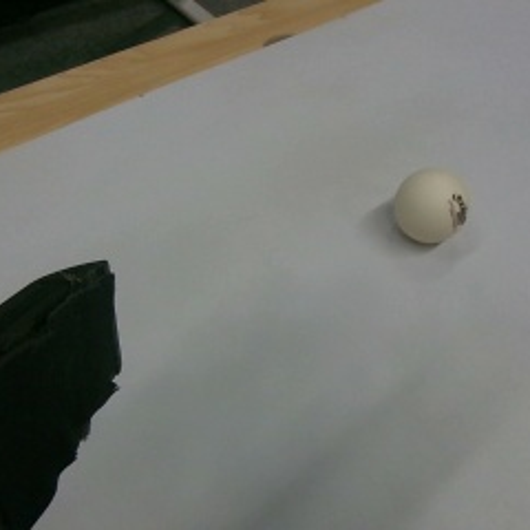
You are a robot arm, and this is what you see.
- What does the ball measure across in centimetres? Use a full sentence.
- To fit around the ball, the fingers should spread 3.7 centimeters.
